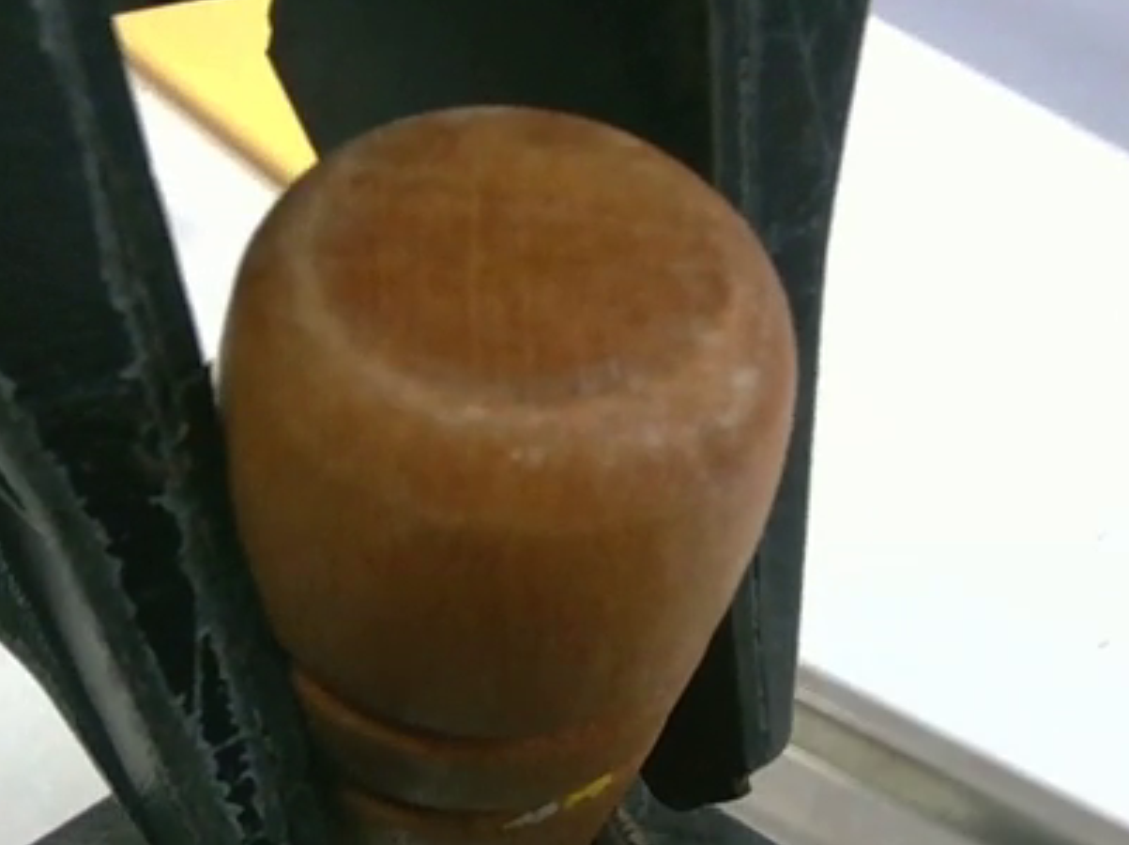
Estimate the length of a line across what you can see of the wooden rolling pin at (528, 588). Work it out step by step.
Physical span ≈ 2.2 cm
Endpoints: (275, 620), (744, 562)
Span in pixels = √((744 − 275)² + (620 − 562)²) = 473 px
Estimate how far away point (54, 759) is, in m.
0.305
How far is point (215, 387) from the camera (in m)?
0.057
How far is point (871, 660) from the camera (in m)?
0.343
